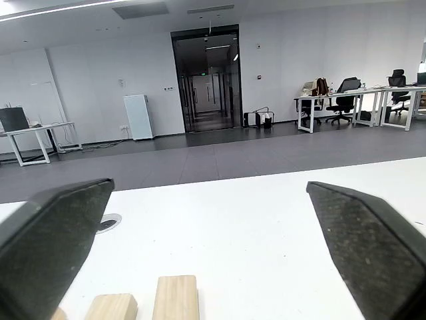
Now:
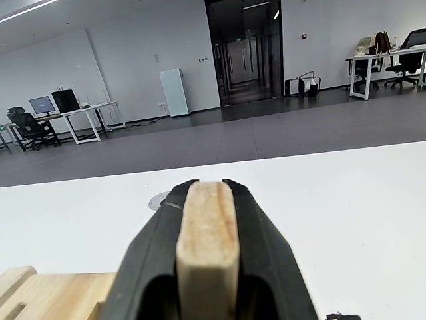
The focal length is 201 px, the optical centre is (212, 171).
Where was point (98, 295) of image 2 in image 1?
out of view
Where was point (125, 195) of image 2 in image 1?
hidden
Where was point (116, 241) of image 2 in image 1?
hidden
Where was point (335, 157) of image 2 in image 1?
[273, 175]
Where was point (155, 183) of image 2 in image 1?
hidden
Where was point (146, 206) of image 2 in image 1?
hidden
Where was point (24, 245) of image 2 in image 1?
out of view
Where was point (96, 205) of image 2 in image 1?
hidden
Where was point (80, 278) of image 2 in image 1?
out of view
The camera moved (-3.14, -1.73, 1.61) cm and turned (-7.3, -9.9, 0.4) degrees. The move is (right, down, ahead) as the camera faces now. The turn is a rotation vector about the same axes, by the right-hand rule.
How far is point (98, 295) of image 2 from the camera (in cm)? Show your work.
Match in image 1: out of view, so can't triangulate
Estimated depth: about 17.4 cm
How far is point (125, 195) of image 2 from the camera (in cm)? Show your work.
Match in image 1: hidden, so can't triangulate
Estimated depth: about 38.4 cm
